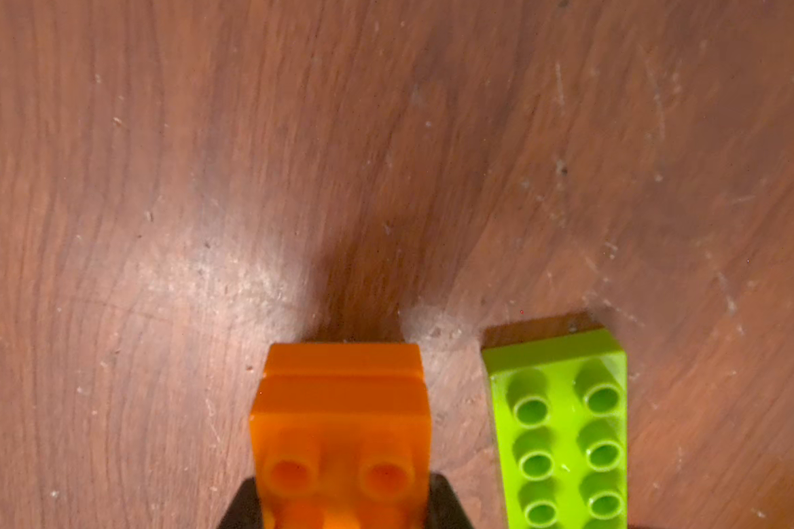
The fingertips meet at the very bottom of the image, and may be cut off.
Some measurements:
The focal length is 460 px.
fingers to the long green brick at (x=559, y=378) how far
[centimetres] Digits only.

5.5

